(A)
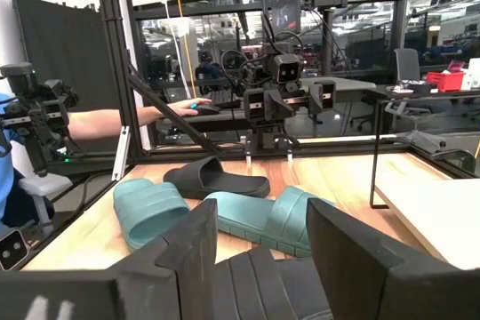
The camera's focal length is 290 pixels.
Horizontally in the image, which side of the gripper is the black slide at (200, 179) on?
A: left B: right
A
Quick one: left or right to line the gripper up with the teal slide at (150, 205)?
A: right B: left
B
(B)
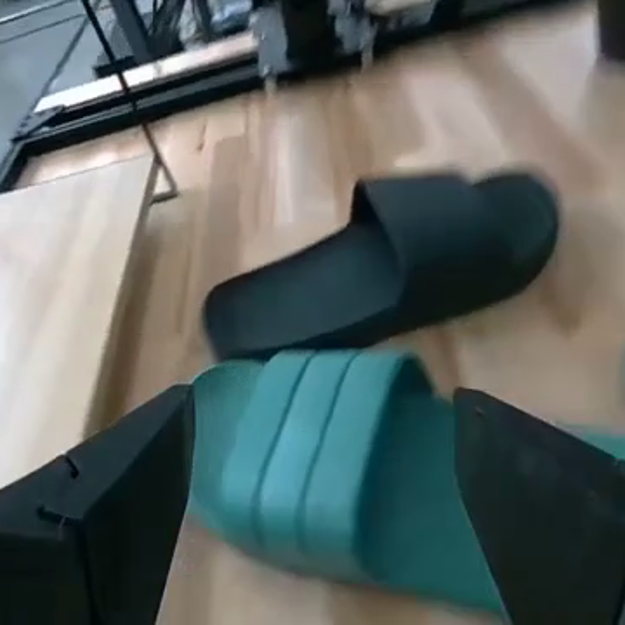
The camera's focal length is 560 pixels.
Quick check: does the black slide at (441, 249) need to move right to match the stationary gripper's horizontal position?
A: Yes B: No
B
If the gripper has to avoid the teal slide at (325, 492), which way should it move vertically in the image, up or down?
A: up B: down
A
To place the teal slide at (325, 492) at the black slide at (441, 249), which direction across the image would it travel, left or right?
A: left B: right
B
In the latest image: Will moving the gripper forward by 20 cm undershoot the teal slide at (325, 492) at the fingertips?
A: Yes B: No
B
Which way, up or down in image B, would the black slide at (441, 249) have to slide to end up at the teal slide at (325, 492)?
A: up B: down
B
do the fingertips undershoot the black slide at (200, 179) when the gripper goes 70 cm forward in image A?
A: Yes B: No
B
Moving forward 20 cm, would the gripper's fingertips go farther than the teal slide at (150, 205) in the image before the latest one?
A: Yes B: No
B
